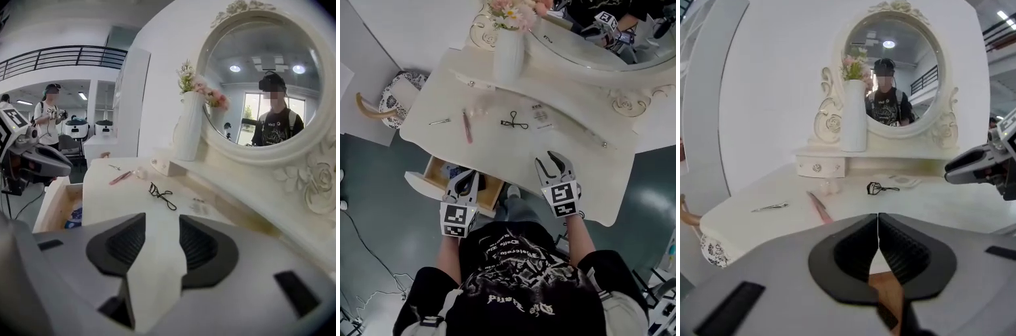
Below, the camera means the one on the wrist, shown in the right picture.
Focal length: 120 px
Question: Depth-wise, which is further back, the pink stick @ (818, 206) or the spot at (867, 158)?
Answer: The spot at (867, 158).

Question: I need the actual distance from the spot at (959, 136) to the spot at (831, 236), not the on-screen one. Measure in inches.
Answer: 26.8 inches.

Question: Is the spot at (825, 100) farther from the camera than the spot at (938, 197)? Write 1 for yes and 0 for no.
Answer: 1

